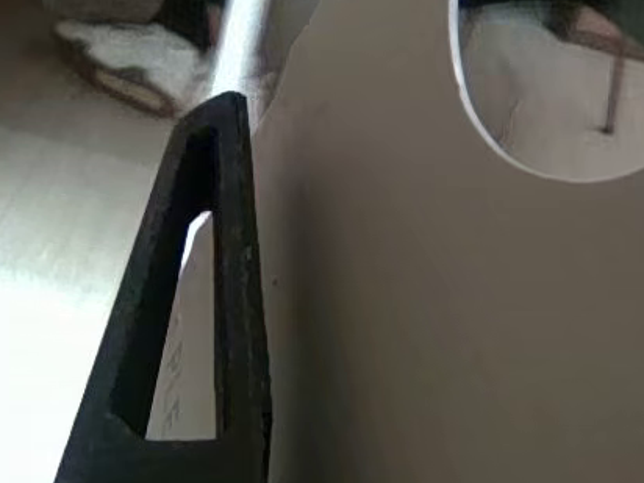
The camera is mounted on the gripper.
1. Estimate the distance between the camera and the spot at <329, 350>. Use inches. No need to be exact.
5 inches
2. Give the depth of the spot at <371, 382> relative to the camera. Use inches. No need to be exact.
4 inches
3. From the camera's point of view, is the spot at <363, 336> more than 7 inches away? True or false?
false
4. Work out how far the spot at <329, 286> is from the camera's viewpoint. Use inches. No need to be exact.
5 inches
